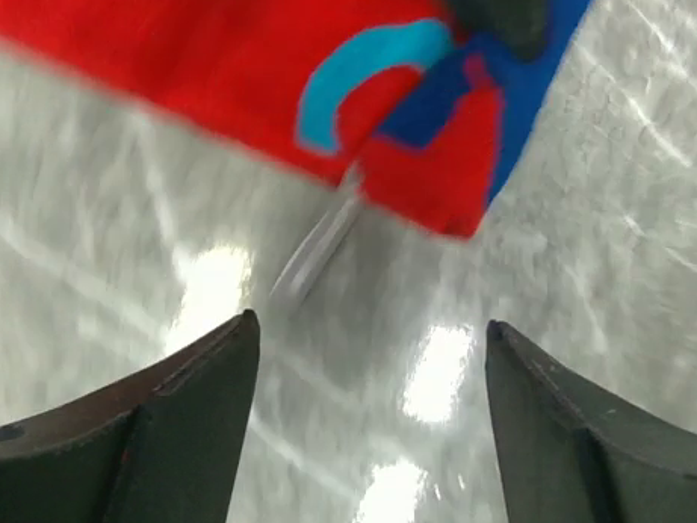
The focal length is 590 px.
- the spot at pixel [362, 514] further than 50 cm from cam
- No
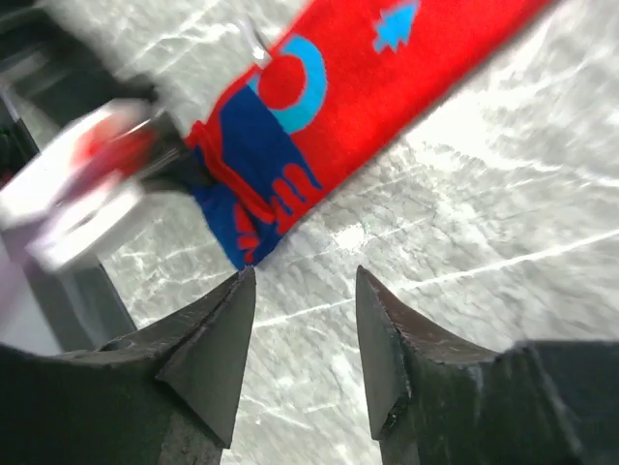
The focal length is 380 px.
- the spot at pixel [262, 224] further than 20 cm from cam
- Yes
